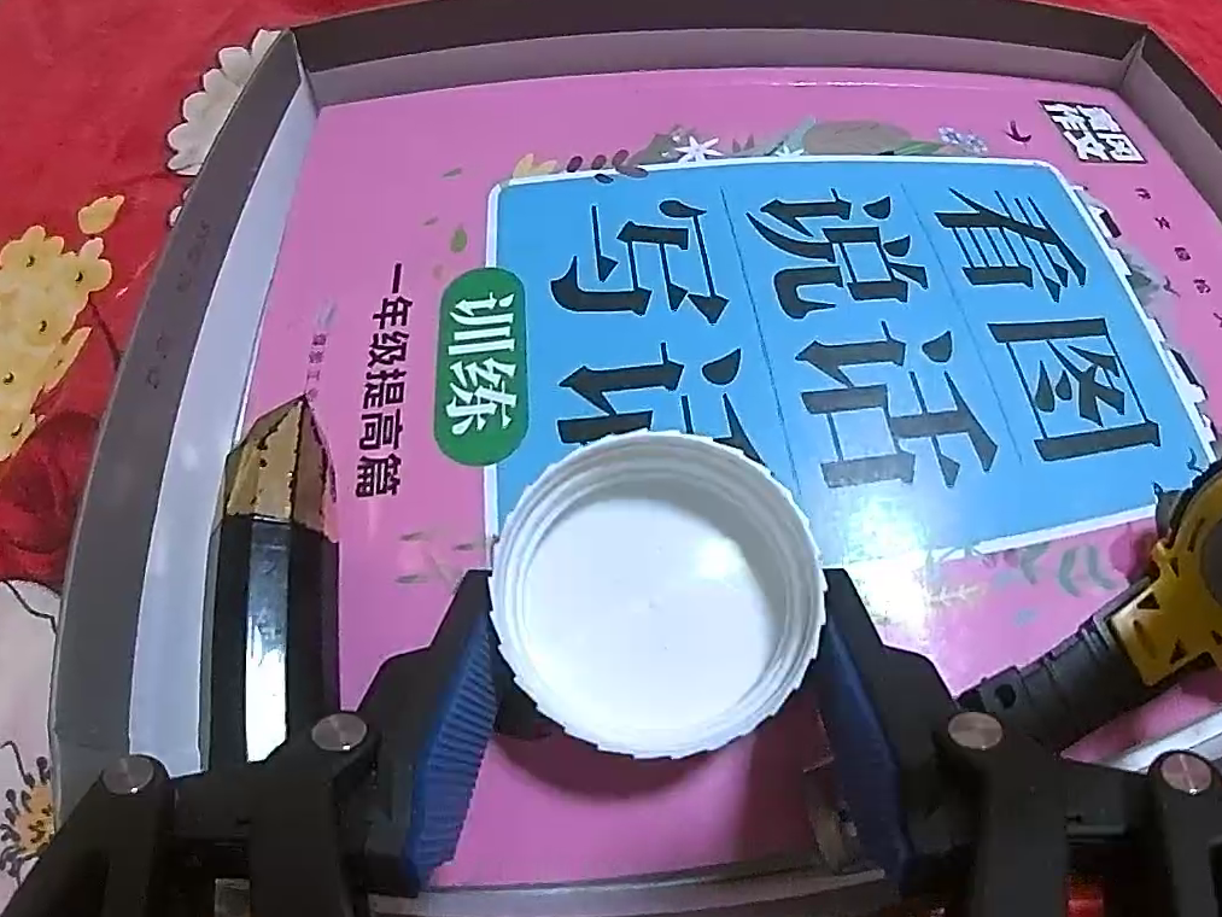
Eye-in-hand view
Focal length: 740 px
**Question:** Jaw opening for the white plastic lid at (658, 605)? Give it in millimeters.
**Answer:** Maybe 50 mm.

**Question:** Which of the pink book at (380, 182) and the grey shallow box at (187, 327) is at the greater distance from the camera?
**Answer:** The pink book is the farther one.

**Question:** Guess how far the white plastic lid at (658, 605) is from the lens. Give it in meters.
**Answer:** Looks like 0.113 m.

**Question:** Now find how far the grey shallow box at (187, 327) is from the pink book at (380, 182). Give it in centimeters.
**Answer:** Around 7.0 cm.

